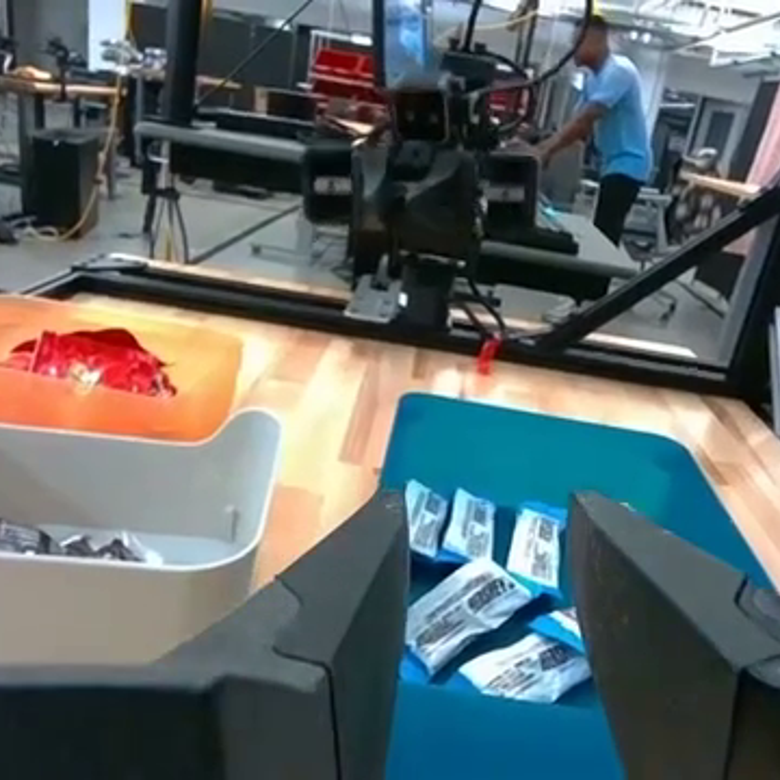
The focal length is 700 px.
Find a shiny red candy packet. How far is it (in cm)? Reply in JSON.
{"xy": [100, 358], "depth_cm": 43.6}
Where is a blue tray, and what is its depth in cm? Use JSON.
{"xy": [518, 456], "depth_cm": 45.9}
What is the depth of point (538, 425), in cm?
45.4
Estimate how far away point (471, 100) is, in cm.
55.7
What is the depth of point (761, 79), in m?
4.378
